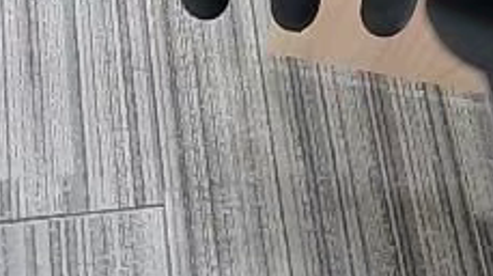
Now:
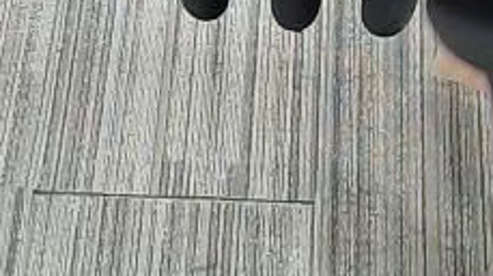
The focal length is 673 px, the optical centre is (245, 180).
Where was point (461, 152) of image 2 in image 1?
[308, 129]
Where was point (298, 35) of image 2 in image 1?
[121, 22]
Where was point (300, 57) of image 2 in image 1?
[127, 47]
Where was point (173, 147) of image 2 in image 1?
out of view
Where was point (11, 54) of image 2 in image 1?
out of view
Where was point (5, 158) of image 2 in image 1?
out of view
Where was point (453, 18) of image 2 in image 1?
on the gripper
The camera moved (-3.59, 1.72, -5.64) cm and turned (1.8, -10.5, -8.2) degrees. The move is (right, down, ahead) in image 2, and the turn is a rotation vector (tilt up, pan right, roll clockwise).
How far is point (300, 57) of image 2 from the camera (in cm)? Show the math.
In image 1: (127, 47)
Lens distortion: small
Without the rotation = (127, 47) rotated by (-1.8, 10.5, 8.2) degrees = (270, 64)
Shift in x = 270 - 300 = -30 px
Pixels from centre = 270 - 245 = 25 px
Depth = (focal length * move right - pixels from centre * move ahead) / shift = (673 * (-3.59) - 25 * (-5.64)) / (-30) = (-2416.07 - (-141)) / (-30) = -2275.07 / (-30) = 75.8 cm
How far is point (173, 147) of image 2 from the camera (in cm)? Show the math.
In image 1: out of view, so can't triangulate
Depth by eye ~ 73.0 cm
